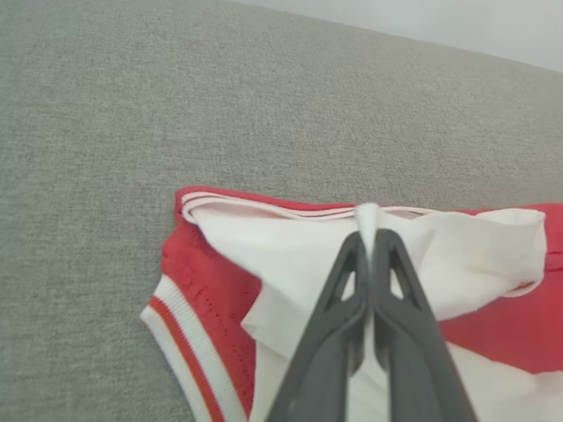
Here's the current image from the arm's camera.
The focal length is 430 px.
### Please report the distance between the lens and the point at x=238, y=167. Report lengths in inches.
8.3 inches.

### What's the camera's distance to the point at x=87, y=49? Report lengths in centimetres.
25.0 centimetres.

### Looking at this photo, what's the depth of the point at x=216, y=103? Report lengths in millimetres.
239 millimetres.

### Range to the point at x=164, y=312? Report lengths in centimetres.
15.5 centimetres.

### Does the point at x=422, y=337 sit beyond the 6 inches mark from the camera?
No.

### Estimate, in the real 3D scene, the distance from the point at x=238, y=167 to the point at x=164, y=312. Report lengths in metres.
0.081 metres.

